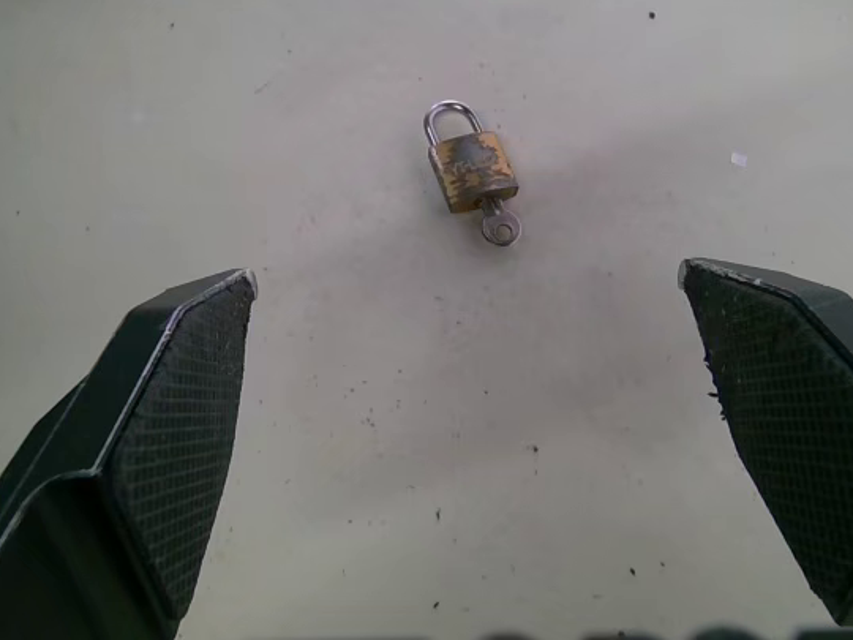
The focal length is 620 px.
Q: What would you say the width of the padlock near (471, 169) is?
A: 2.6 cm
Q: Straight-line distance, the padlock near (471, 169) to the key near (498, 226)?
A: 2.1 cm
Q: Guess how far the key near (498, 226) is from the lens.
A: 20.0 cm
